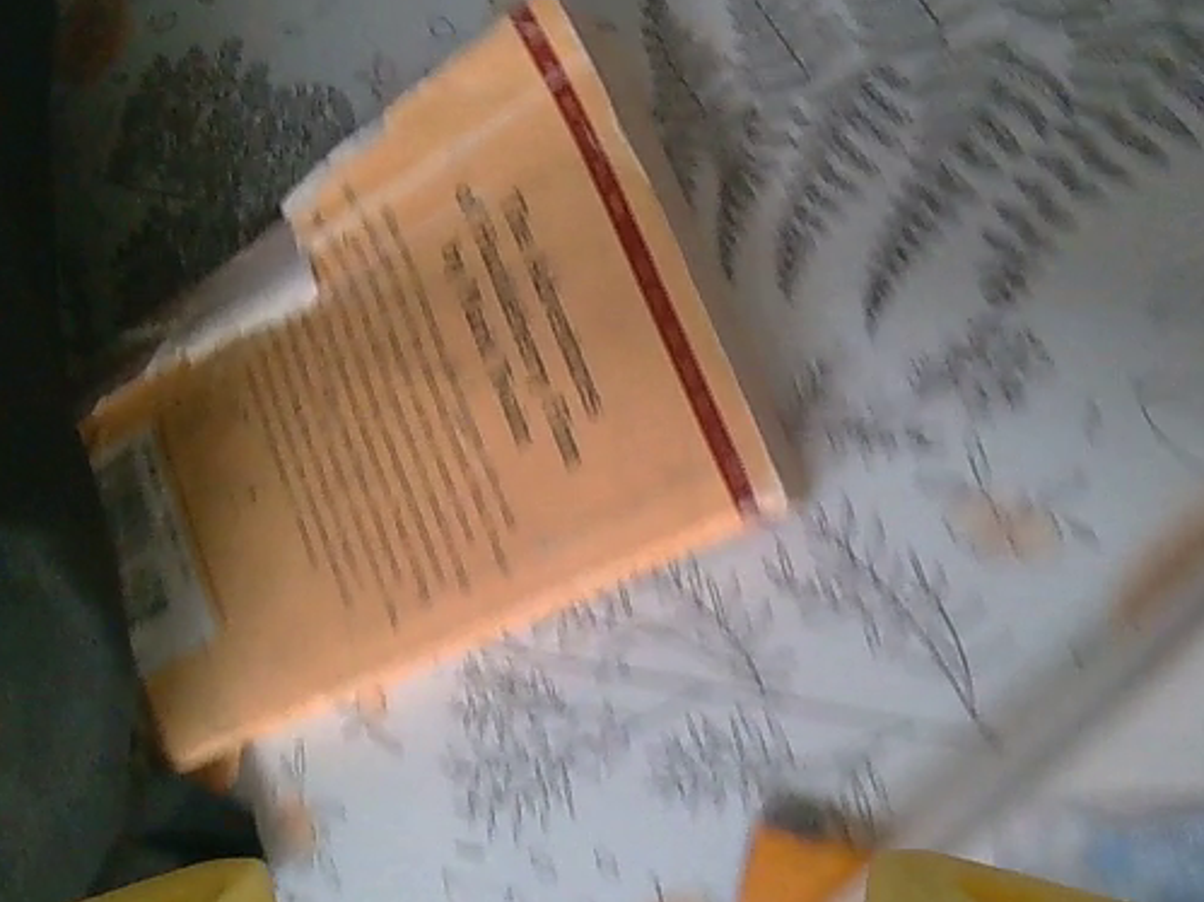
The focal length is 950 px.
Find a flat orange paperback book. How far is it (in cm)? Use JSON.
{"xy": [433, 481], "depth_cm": 19.7}
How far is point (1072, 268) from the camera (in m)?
0.163
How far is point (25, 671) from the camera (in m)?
0.170
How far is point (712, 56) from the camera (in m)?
0.193
